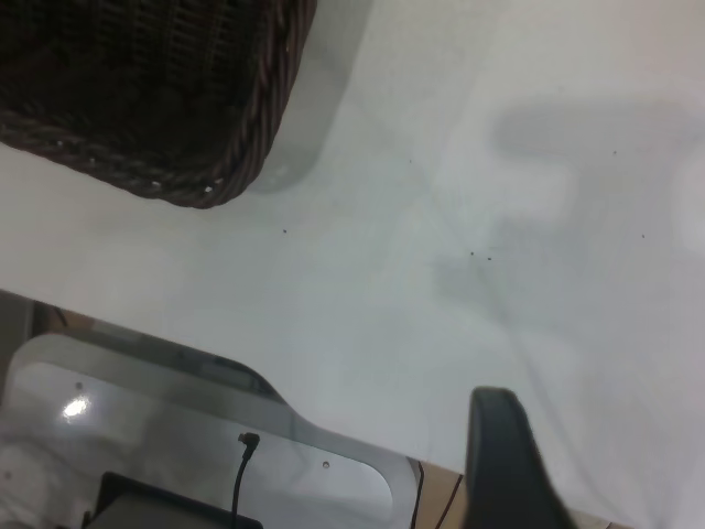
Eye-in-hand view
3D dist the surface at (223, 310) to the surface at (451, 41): 19.7 cm
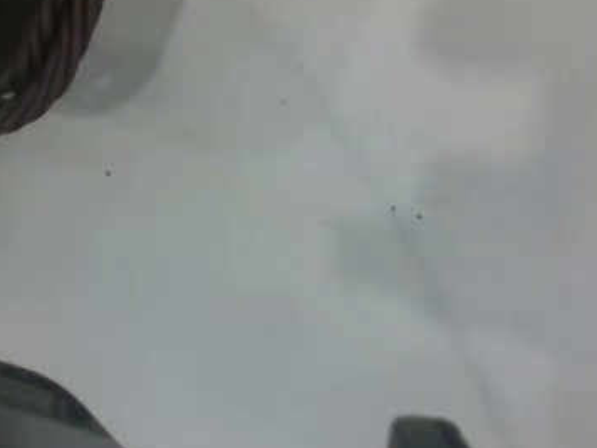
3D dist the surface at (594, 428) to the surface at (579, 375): 2.1 cm
